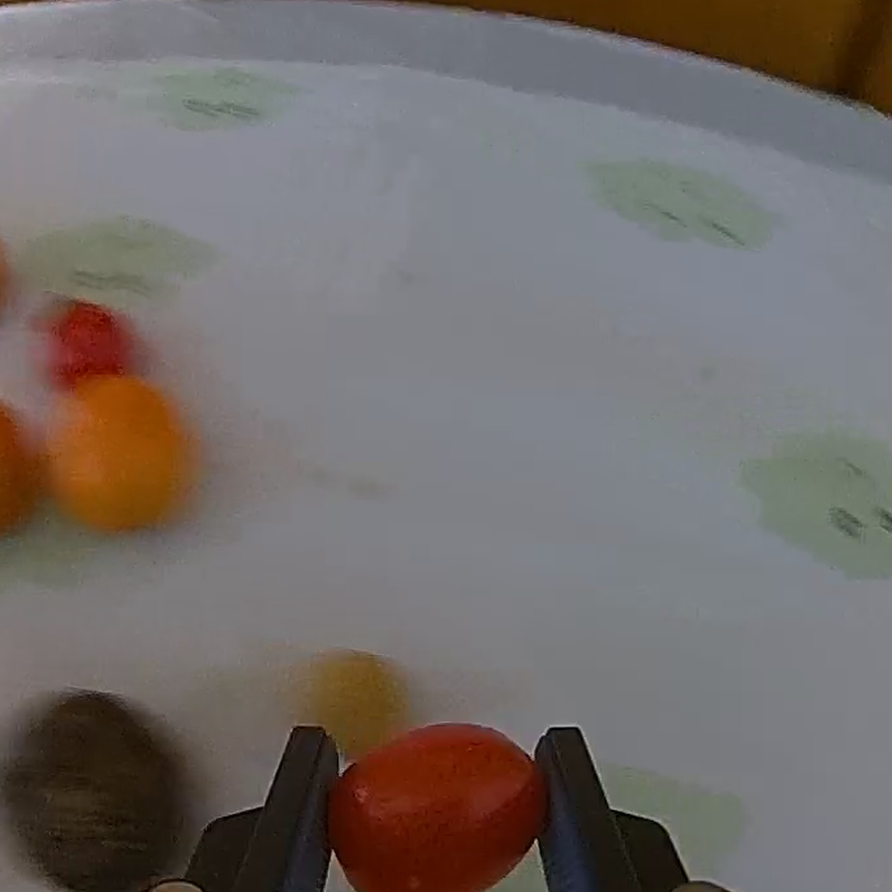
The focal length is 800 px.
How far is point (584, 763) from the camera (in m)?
0.108
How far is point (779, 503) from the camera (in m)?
0.198
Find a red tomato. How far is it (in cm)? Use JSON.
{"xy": [439, 811], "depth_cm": 10.5}
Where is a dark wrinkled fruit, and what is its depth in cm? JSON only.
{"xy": [93, 781], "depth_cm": 14.3}
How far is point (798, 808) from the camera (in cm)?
16.4
